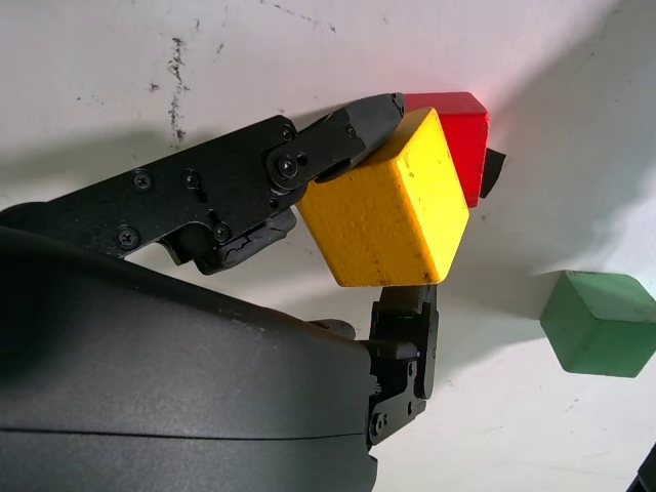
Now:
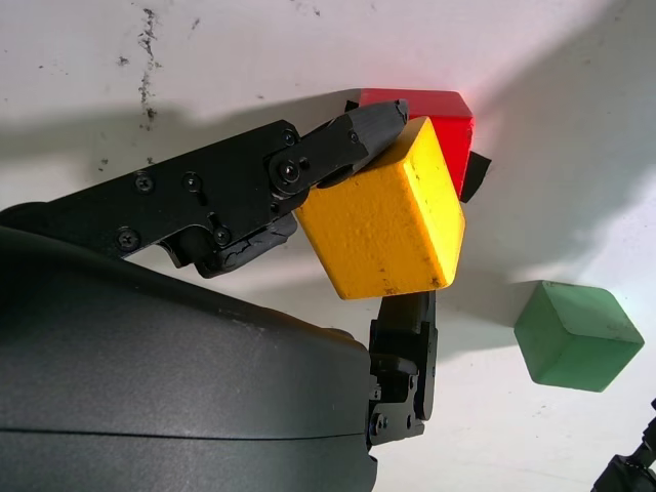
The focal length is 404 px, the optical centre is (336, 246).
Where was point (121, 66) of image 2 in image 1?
[152, 92]
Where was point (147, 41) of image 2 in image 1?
[175, 67]
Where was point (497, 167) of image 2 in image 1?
[512, 162]
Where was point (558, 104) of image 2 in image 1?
[567, 97]
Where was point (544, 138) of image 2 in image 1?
[557, 131]
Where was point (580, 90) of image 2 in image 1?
[588, 82]
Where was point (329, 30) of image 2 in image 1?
[345, 44]
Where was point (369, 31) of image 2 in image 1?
[383, 42]
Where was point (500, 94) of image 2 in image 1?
[511, 92]
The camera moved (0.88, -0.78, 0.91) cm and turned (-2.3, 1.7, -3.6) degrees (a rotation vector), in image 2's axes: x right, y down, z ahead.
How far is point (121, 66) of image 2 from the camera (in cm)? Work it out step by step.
Match in image 1: (152, 92)
Lens distortion: small
With the camera's turn undone = (152, 92) rotated by (2.3, -1.7, 3.6) degrees = (145, 59)
Disparity in x = 145 - 121 = 24 px
Pixels from centre = 145 - 336 = -191 px
Depth = (focal length * move right - pixels from centre * move ahead) / disparity = (404 * 0.88 - (-191) * 0.91) / 24 = (355.52 - (-173.81)) / 24 = 529.33 / 24 = 22.1 cm
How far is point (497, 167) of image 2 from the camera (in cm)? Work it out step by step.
Match in image 1: (512, 162)
Lens distortion: small
With the camera's turn undone = (512, 162) rotated by (2.3, -1.7, 3.6) degrees = (505, 157)
Disparity in y = 157 - 167 = -10 px
Pixels from centre = 157 - 246 = -89 px
Depth = (focal length * move down - pixels from centre * move ahead) / disparity = (404 * (-0.78) - (-89) * 0.91) / (-10) = (-315.12 - (-80.99)) / (-10) = -234.13 / (-10) = 23.4 cm
